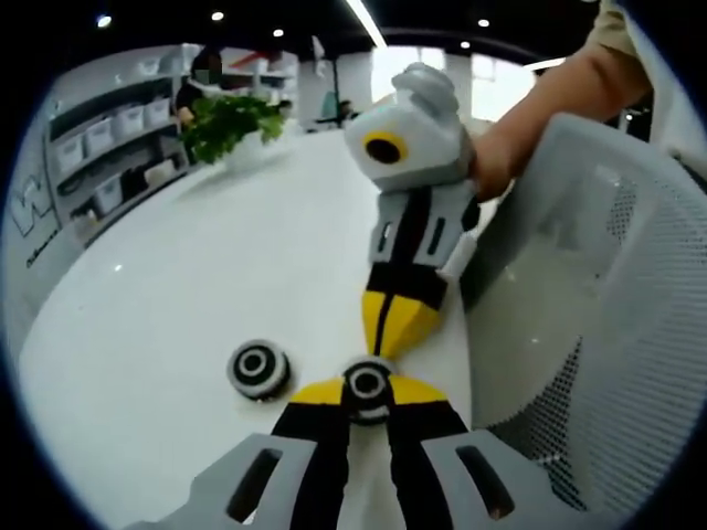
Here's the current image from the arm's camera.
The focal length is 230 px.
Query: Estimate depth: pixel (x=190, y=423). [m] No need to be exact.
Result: 0.11 m
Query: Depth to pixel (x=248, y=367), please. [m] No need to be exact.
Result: 0.13 m
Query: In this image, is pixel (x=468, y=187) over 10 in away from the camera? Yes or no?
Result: no
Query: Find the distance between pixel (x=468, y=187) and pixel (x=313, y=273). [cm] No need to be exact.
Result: 16 cm
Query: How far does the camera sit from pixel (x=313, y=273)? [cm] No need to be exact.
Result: 23 cm
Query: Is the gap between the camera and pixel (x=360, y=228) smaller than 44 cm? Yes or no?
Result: yes
